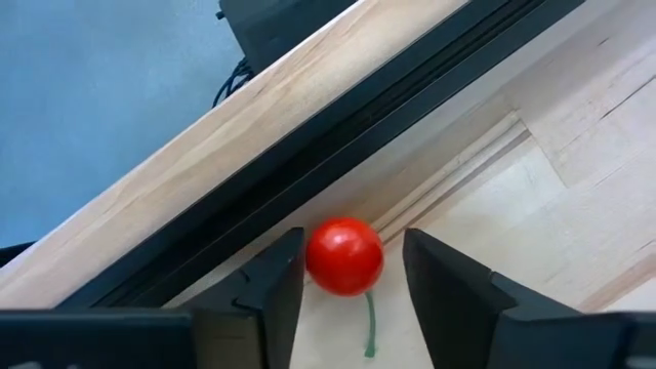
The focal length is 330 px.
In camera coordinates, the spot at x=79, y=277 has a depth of 0.104m.
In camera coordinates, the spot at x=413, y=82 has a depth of 0.097m.
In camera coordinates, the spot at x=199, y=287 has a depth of 0.112m.
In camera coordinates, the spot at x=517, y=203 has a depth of 0.112m.
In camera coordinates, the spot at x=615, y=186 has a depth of 0.111m.
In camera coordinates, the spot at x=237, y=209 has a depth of 0.101m.
